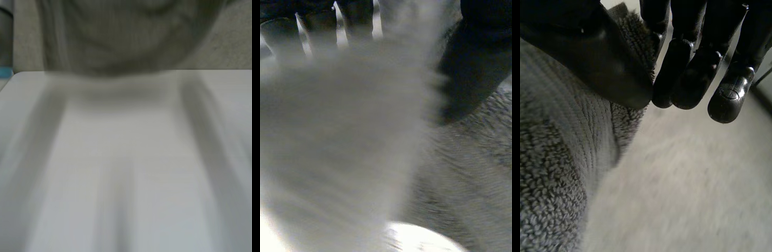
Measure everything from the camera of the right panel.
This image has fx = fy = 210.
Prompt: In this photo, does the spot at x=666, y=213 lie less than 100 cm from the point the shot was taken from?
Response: Yes

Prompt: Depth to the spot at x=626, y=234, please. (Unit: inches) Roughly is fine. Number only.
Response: 22

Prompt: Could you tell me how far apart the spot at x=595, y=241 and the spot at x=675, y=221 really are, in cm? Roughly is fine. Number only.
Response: 25

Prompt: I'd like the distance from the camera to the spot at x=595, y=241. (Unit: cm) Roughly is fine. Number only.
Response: 51

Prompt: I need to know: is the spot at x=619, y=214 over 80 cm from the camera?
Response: No

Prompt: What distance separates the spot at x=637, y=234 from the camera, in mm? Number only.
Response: 559

